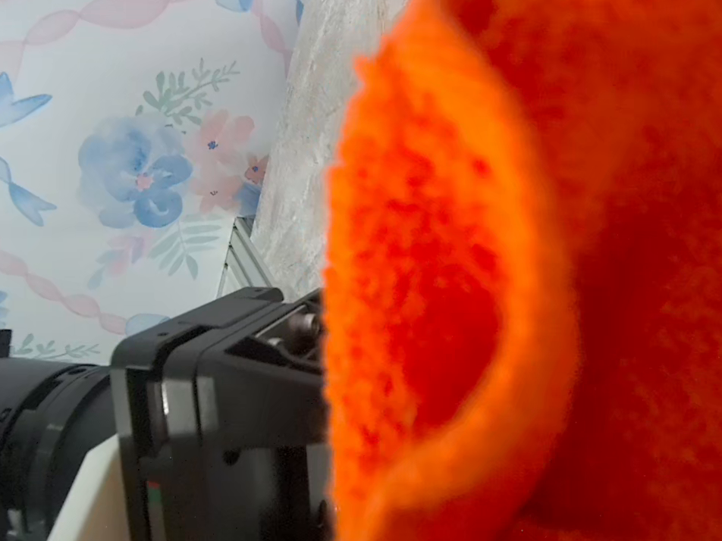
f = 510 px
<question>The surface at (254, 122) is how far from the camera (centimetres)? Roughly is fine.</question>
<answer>Approximately 73 cm.</answer>
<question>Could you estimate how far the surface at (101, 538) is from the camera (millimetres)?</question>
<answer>Approximately 127 mm.</answer>
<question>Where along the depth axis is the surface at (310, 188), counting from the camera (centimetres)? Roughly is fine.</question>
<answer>Approximately 59 cm.</answer>
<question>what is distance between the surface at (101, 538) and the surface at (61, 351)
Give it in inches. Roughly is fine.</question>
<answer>Approximately 28 in.</answer>
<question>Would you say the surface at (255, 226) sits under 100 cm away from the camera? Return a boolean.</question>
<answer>True</answer>
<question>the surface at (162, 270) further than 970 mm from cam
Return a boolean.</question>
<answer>False</answer>
